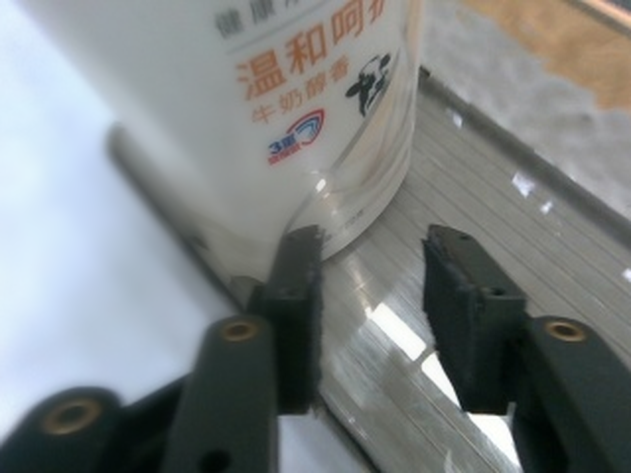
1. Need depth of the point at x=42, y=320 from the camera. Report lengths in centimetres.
20.1
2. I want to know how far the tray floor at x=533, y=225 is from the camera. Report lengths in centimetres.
18.9
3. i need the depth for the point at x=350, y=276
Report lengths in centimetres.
19.1
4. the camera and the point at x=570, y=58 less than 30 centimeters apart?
Yes.
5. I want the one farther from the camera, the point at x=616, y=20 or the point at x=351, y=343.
point at x=351, y=343
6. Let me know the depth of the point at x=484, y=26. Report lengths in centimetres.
18.3
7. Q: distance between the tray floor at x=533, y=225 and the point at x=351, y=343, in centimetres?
9.8
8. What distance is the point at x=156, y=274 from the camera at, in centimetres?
20.3
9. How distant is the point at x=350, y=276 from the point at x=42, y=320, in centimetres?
14.3
